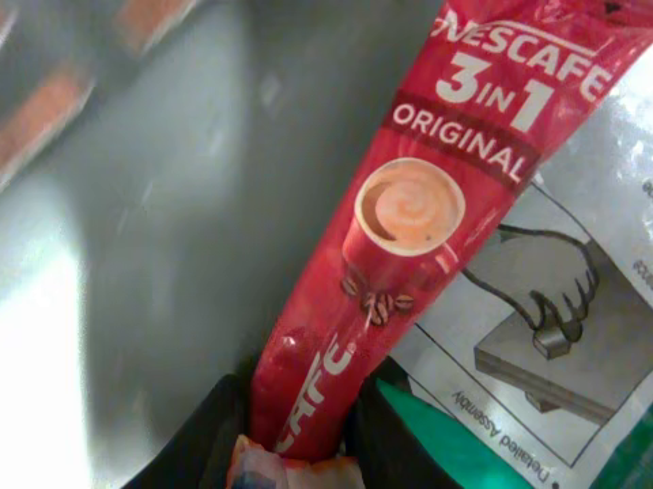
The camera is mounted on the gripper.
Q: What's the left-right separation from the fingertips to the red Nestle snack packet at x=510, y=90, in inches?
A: 1.4 inches right
